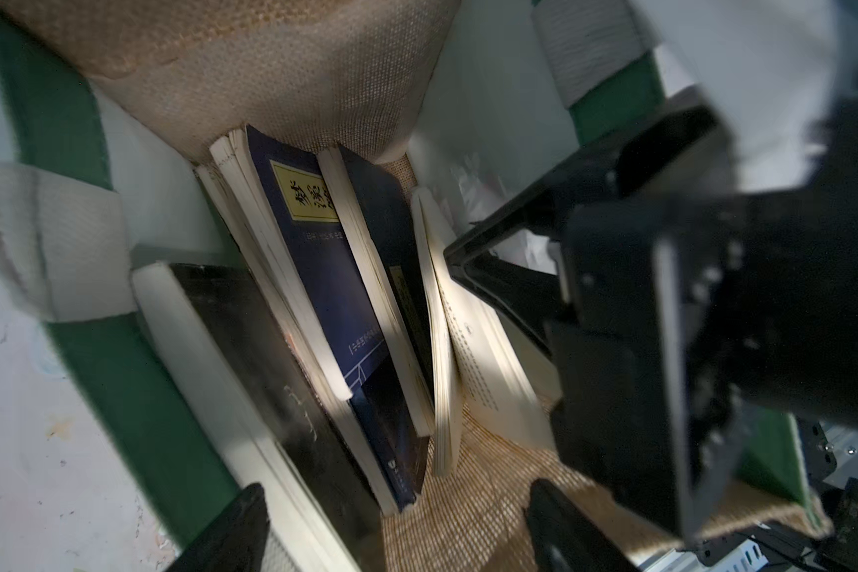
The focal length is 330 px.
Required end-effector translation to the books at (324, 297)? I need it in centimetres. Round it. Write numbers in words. Four centimetres to the left; zero centimetres up; nine centimetres forward
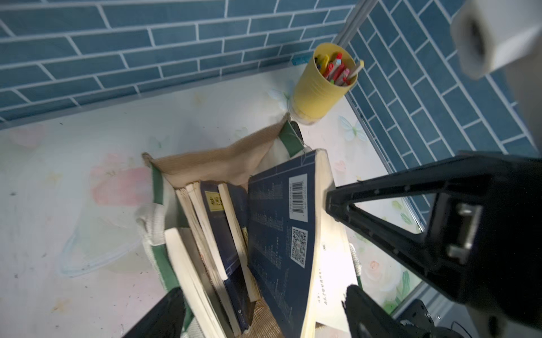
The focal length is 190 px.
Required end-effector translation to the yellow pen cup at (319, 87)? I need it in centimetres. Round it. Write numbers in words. Twelve centimetres to the right; six centimetres up; forty centimetres forward
